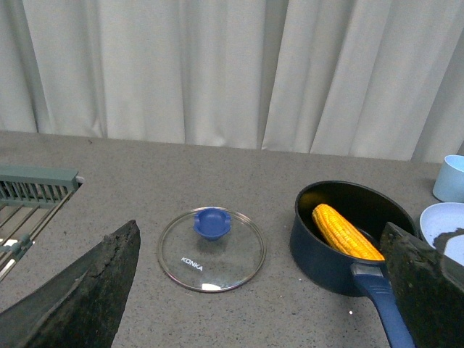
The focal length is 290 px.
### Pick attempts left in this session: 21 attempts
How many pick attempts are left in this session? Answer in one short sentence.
There are 21 attempts left.

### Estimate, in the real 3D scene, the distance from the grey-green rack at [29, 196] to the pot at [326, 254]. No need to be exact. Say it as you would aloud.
Sixty-two centimetres

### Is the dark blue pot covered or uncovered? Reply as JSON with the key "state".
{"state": "uncovered"}

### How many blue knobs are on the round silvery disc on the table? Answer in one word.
One

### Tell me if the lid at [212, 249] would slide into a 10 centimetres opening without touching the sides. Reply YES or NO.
NO

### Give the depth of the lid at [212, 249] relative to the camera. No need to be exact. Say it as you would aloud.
Forty-six centimetres

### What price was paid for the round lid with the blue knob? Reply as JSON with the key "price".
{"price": "can't tell from the photo"}

